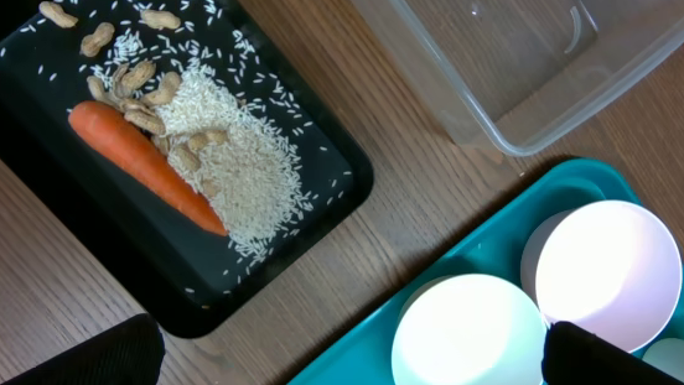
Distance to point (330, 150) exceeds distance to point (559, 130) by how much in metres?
0.084

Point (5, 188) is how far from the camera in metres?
0.307

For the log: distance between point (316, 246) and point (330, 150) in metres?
0.078

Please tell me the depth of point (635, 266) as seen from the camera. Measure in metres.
0.316

